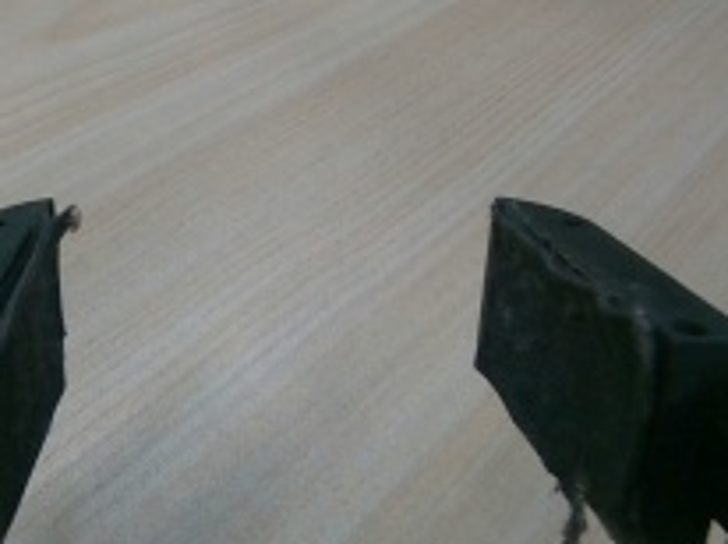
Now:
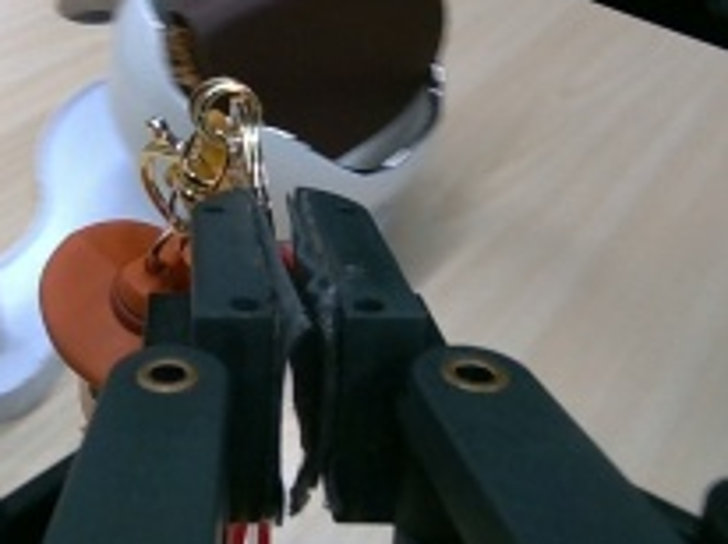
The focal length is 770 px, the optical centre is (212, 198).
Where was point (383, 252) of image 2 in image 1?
on the gripper
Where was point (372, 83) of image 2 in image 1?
out of view
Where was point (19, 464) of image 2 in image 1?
out of view
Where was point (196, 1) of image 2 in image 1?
out of view
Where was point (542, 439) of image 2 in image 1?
on the gripper
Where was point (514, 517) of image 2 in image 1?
on the gripper
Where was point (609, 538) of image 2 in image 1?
on the gripper
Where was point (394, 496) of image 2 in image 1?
on the gripper
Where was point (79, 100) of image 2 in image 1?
out of view
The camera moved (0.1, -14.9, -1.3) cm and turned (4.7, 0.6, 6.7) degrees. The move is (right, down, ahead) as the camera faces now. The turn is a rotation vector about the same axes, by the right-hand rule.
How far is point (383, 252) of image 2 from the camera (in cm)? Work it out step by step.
Match in image 1: it moves with the camera, so can't triangulate
Depth ~ 9.3 cm
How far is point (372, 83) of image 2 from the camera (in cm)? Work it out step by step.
Match in image 1: out of view, so can't triangulate
Depth ~ 29.5 cm
